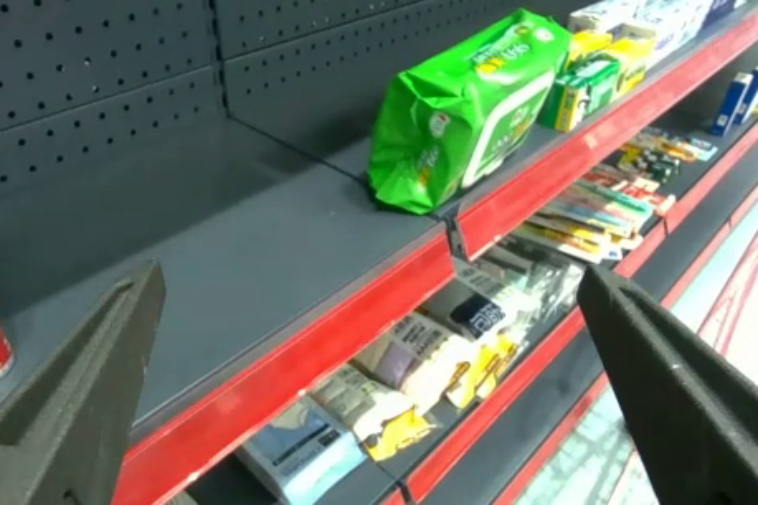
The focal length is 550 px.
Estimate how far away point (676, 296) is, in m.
1.567
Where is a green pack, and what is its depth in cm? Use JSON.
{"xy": [468, 108], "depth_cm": 37.3}
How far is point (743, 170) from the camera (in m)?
1.994
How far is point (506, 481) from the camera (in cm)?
114.0
